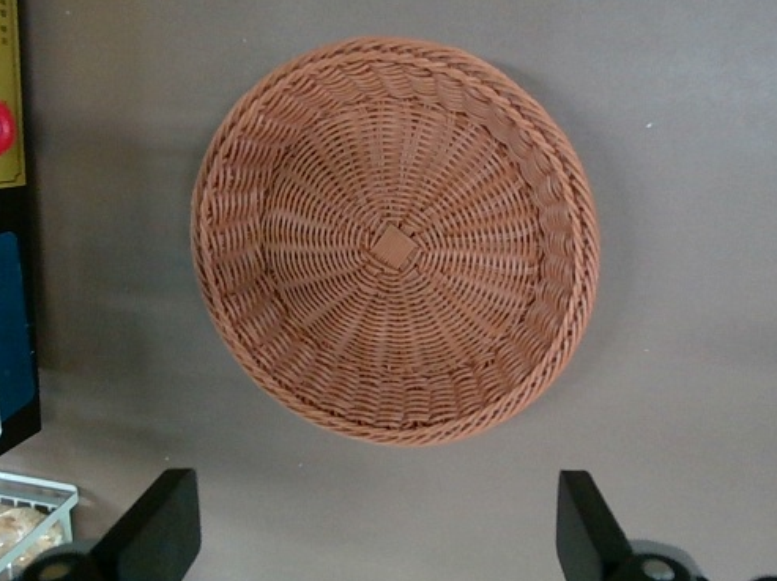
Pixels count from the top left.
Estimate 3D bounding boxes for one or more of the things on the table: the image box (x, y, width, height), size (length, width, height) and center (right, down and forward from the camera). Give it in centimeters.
brown wicker basket: [192, 38, 407, 408], [28.2, 28.0, 5.8], [0.4, -3.0, 45.2] cm

